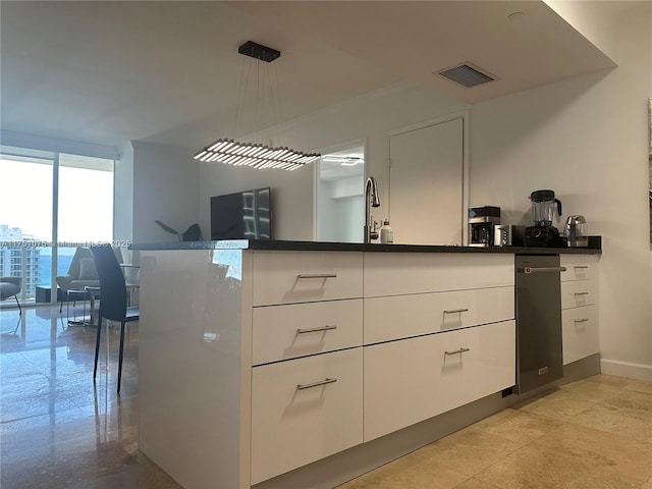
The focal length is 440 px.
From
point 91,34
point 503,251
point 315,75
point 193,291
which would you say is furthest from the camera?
point 315,75

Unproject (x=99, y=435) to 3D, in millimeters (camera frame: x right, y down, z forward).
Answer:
(-1043, 879, 2004)

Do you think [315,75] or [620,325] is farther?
[315,75]

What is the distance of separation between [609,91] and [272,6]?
8.19 feet

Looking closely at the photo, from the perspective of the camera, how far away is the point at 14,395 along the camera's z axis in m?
2.55

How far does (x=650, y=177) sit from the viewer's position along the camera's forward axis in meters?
2.97

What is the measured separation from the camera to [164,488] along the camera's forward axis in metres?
1.53

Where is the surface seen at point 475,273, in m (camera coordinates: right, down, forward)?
(0.72, 0.14, 2.10)

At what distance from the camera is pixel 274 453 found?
1.33 m

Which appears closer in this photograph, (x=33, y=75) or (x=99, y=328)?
(x=99, y=328)

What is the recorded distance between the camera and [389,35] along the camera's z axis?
2711 millimetres

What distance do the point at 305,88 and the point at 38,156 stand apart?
17.1 feet

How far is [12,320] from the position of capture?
5.57 meters

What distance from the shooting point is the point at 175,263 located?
1658 mm

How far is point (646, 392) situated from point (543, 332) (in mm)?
831

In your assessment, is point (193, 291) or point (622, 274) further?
point (622, 274)

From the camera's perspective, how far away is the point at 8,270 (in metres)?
7.13

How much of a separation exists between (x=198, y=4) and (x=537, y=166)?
2863 mm

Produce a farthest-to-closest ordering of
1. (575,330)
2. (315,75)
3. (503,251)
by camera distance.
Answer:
(315,75)
(575,330)
(503,251)

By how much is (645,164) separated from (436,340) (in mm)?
2277

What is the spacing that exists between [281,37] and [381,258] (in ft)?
8.45

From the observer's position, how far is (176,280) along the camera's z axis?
64.7 inches

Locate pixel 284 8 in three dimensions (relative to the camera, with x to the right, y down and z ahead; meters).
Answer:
(-0.23, -1.30, 2.41)
